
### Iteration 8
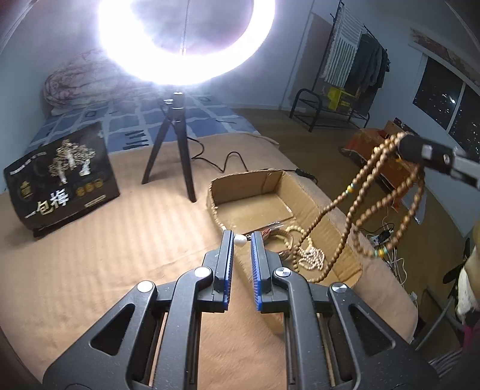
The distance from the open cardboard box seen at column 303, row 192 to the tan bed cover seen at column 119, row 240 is 344 mm.
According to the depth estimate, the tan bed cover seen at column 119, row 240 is 256 mm from the camera.
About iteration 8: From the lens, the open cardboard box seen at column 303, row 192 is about 341 mm away.
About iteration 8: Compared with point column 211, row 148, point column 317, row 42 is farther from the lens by 976 mm.

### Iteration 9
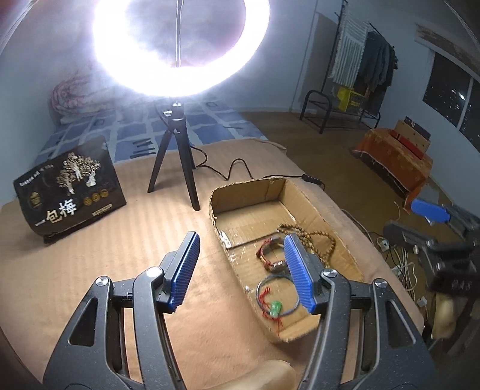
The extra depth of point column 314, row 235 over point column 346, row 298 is 262 mm.
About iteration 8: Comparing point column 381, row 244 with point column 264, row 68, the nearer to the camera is point column 381, row 244.
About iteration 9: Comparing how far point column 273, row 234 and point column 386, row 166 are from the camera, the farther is point column 386, row 166.
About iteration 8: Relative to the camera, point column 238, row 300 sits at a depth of 233 mm.
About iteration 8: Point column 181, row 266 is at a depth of 253 mm.
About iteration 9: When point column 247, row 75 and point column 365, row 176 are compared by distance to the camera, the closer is point column 365, row 176.
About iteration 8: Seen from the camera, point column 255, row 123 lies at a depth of 1541 mm.
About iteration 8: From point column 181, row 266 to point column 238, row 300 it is 98 mm.
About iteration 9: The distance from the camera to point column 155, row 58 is 190 mm.
